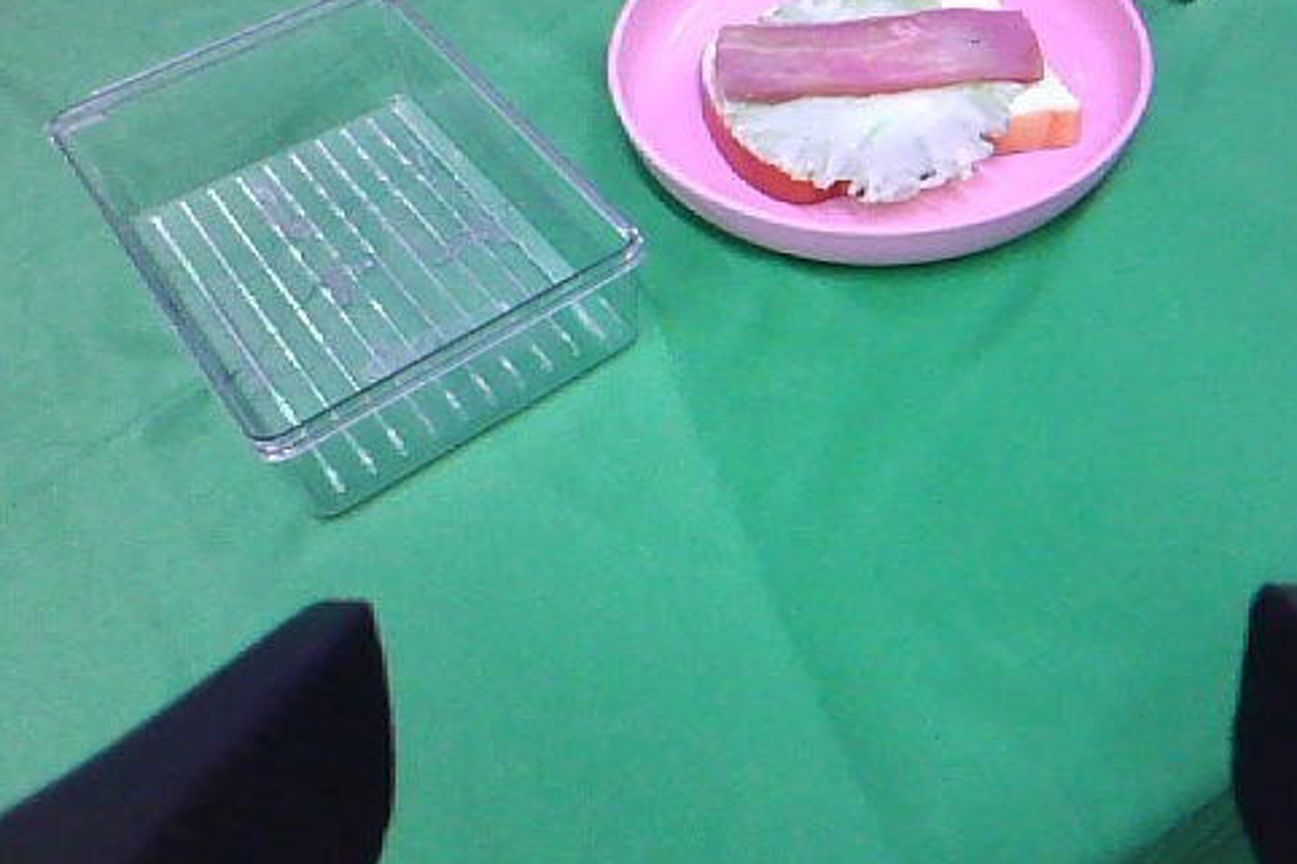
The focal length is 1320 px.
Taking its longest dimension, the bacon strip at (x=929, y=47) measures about 5.0 inches.
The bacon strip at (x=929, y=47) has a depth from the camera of 20.3 inches.
